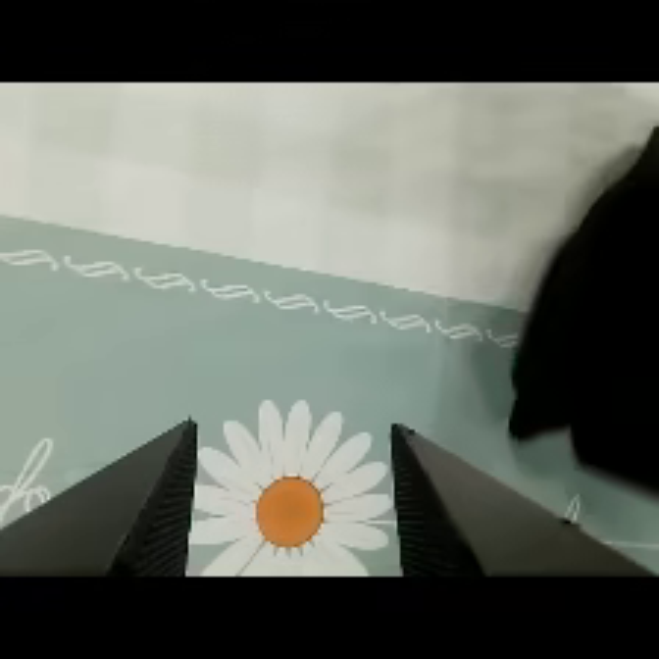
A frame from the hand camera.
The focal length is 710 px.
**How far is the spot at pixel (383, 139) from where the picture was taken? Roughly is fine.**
About 0.41m.

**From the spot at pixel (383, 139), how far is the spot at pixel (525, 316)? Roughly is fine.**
About 0.14m.

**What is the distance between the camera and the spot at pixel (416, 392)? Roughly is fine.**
About 0.41m.

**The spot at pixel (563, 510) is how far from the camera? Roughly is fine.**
About 0.43m.

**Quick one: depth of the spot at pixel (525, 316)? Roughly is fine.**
About 0.43m.

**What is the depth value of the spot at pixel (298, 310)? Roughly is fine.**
About 0.39m.

